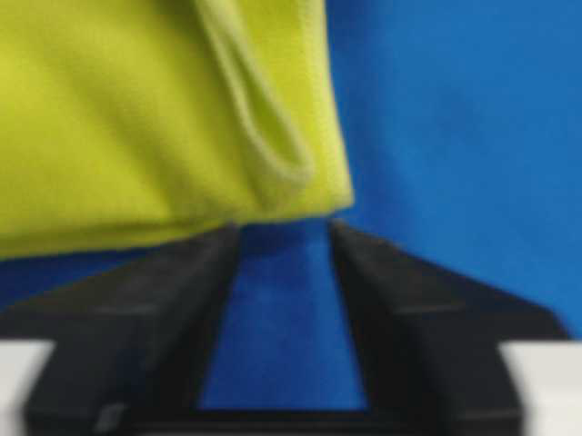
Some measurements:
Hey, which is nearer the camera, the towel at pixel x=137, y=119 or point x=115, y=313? Pretty sure it's point x=115, y=313.
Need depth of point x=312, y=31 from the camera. Its depth is about 15.3 cm.
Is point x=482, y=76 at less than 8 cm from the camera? No
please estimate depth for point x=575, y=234 Maybe 16.4 cm.
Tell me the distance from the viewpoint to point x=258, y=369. Roughly 16.8 cm.
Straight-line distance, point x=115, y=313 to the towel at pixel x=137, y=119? About 6.8 cm.
